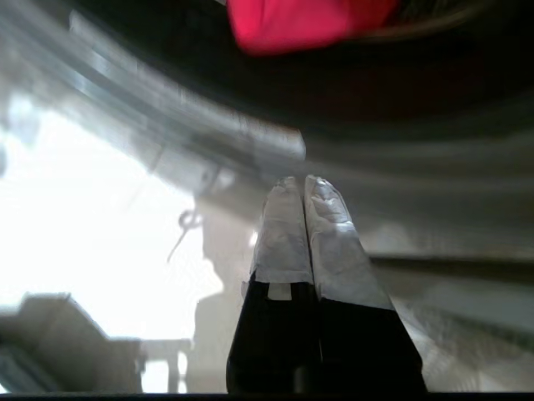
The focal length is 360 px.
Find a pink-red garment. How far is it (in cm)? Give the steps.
Position in the image: (278, 27)
Edge pixels: (232, 27), (378, 27)
Span in pixels = 378 - 232 = 146 px
Real span ≈ 12.2 cm
Distance = focal length * real span / span in pixels = 360 * 12.2 / 146 = 30.1 cm
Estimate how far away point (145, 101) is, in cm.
37.2
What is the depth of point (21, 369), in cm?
40.6
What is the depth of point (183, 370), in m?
0.627
